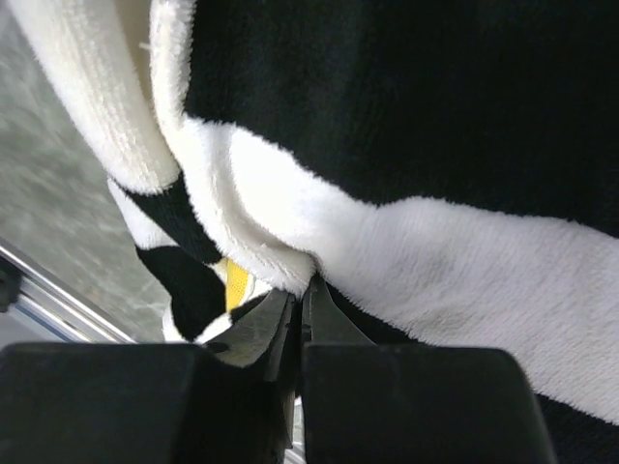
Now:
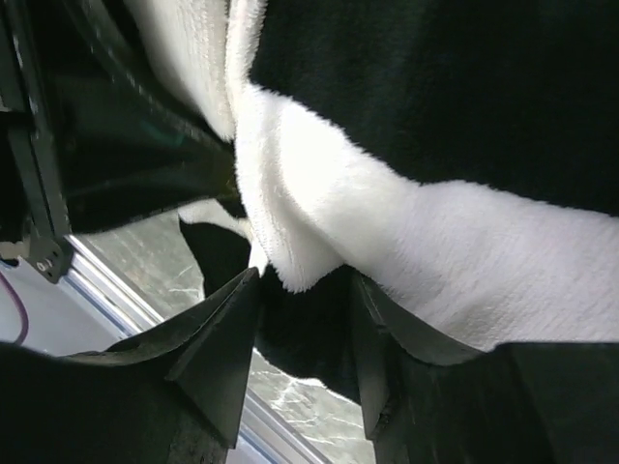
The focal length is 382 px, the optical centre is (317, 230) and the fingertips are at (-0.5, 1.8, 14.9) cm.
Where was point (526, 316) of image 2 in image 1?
[495, 314]
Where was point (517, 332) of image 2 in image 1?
[488, 326]
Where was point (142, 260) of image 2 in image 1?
[100, 278]
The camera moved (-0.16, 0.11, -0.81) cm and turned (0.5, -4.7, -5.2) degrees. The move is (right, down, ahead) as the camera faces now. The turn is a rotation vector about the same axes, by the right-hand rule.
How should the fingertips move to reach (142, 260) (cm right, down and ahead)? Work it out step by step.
Same point in image 1: (100, 278)
Lens distortion: small
Without the rotation = (100, 278) rotated by (-0.5, 4.7, 5.2) degrees = (136, 262)
Disparity in x = 136 − 142 = -6 px, too small to triangulate
Depth ≈ 31.9 cm
Right of the camera = (x − centre x) × depth / focal length = (142 − 317) × 31.9 / 382 = -14.6 cm
Down from the camera = (y − centre y) × depth / focal length = (260 − 230) × 31.9 / 382 = 2.5 cm
From the fingertips = (right, down, depth) − fingertips = (-14.6, 2.5, 31.9) − (-0.5, 1.8, 14.9) = (-14.1, 0.7, 17.0) cm
Between the fingers? no
